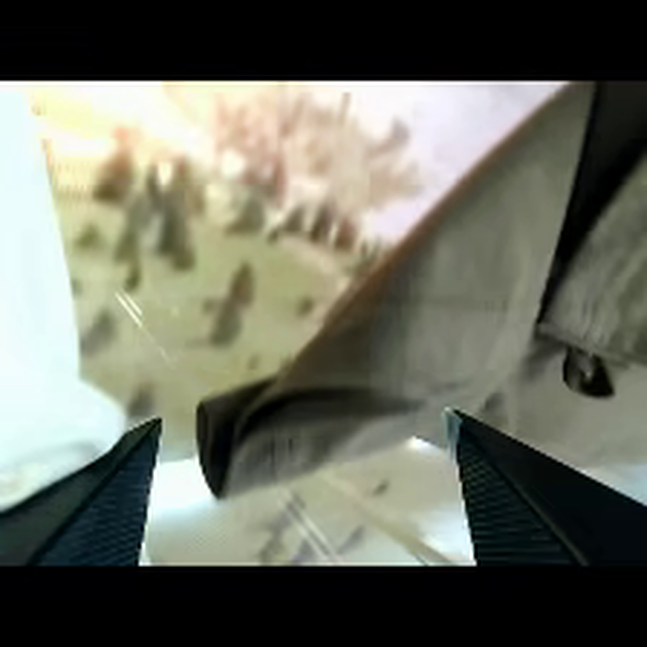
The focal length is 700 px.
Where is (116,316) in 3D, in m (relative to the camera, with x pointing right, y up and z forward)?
(-0.052, 0.005, 0.197)

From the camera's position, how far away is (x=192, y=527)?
252mm

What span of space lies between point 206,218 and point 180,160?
0.019 m

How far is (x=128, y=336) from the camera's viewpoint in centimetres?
20.2

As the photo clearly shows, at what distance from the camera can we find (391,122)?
0.701ft

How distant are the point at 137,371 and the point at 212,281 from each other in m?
0.035

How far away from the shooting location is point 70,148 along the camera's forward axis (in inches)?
6.73

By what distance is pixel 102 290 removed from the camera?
0.192 m

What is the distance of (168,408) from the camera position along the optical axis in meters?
0.220

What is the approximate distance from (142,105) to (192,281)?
0.052m

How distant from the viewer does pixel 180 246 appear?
19.7cm

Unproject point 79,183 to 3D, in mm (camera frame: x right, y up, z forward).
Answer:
(-56, 38, 176)

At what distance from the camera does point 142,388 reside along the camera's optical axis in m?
0.212

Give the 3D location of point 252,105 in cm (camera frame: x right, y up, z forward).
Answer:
(-1.3, 6.2, 18.7)

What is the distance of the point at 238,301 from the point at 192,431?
47 millimetres

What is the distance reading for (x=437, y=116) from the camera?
0.723 ft

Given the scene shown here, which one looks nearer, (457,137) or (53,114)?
(53,114)

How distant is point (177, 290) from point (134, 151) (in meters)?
0.043

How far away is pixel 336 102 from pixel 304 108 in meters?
0.011
